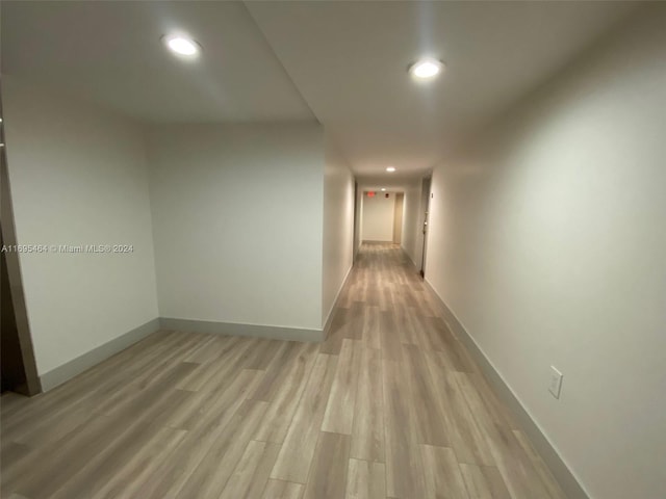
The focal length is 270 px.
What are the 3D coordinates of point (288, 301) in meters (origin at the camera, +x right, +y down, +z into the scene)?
(-0.48, 0.57, 2.86)

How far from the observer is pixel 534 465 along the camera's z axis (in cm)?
147

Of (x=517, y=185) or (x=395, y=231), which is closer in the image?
(x=517, y=185)

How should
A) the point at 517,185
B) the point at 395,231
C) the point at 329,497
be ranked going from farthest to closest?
the point at 395,231, the point at 517,185, the point at 329,497

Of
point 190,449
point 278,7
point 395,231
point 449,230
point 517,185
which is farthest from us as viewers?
point 395,231

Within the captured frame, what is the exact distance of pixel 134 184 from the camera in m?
2.72

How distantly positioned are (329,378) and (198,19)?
244 centimetres

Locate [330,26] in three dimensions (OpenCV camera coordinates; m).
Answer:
(-0.01, -0.97, 1.16)

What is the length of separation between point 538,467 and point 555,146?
5.90 ft

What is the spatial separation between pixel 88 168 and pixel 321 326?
255 centimetres

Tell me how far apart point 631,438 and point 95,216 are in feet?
12.0

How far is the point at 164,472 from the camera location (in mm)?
1407

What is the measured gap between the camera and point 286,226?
2725 mm

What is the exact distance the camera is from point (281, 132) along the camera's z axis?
8.54ft

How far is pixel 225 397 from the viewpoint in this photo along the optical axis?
6.53ft

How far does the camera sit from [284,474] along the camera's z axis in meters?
1.40

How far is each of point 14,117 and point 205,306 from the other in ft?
6.84

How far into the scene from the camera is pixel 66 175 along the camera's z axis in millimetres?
2100

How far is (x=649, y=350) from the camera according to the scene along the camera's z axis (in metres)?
0.97

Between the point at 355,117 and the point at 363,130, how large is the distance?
0.39 m

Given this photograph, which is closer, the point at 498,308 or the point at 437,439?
the point at 437,439

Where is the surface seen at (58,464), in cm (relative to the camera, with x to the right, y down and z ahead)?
(-150, 118, 145)

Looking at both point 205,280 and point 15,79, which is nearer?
point 15,79
